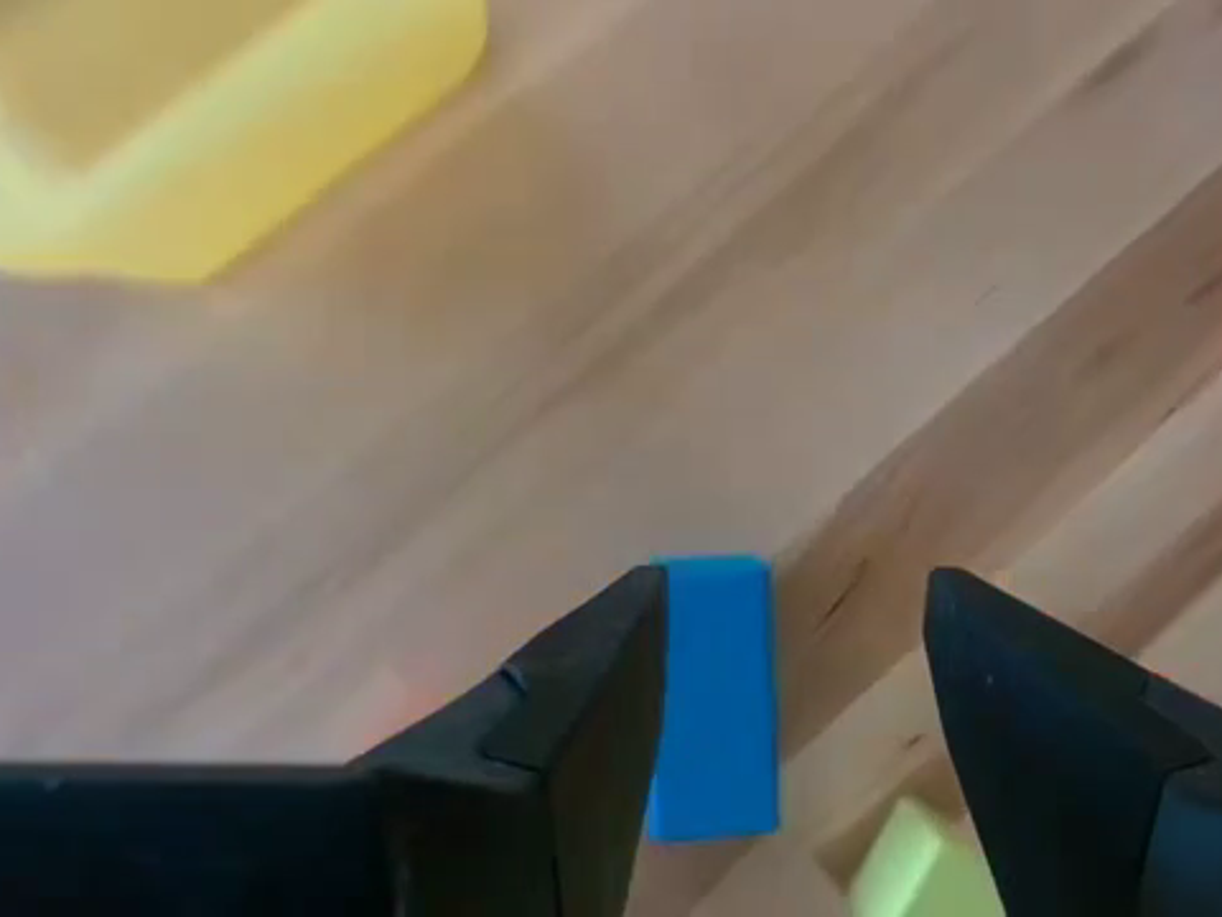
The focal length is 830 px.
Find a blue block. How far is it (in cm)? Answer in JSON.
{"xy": [711, 694], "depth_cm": 18.7}
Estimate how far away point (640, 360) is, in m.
0.213
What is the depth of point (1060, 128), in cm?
22.4
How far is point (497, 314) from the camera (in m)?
0.209
